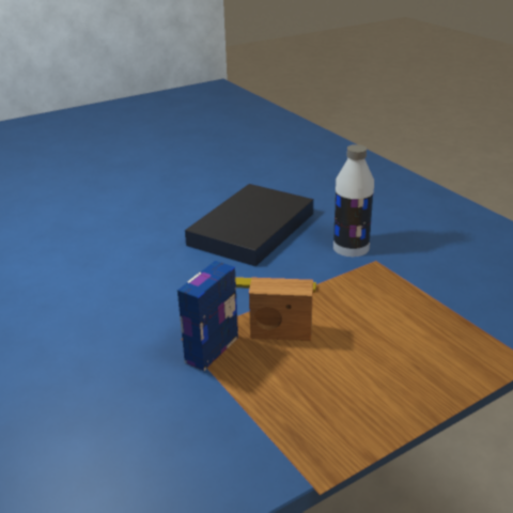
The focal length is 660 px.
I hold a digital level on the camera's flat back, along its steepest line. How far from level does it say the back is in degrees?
59
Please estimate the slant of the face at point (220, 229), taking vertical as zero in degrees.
90
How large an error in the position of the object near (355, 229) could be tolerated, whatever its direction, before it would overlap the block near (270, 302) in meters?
0.194
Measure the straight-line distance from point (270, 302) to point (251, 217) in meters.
0.296
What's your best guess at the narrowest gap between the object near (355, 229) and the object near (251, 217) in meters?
0.078
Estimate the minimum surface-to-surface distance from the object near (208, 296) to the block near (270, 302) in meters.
0.016
